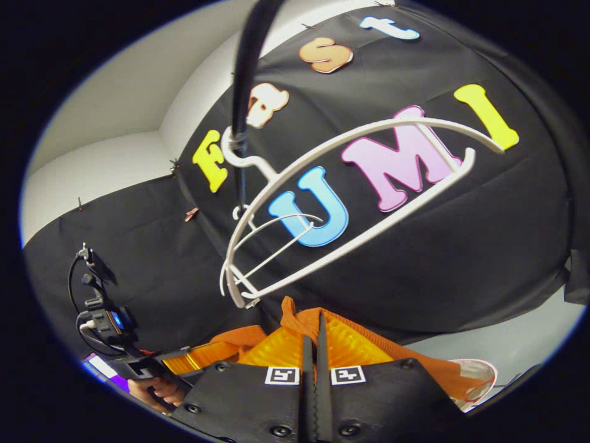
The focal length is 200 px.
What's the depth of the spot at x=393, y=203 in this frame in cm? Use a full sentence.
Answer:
Along the camera's viewing axis, the spot at x=393, y=203 is 63.4 cm out.
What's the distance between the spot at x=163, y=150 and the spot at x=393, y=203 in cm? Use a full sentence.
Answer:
The actual distance between the spot at x=163, y=150 and the spot at x=393, y=203 is close to 172.7 cm.
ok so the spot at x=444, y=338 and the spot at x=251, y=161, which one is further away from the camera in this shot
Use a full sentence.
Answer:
For the spot at x=444, y=338 versus the spot at x=251, y=161, the deeper object is the spot at x=444, y=338.
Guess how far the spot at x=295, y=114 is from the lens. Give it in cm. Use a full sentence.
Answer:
The spot at x=295, y=114 has a depth from the camera of 68.9 cm.
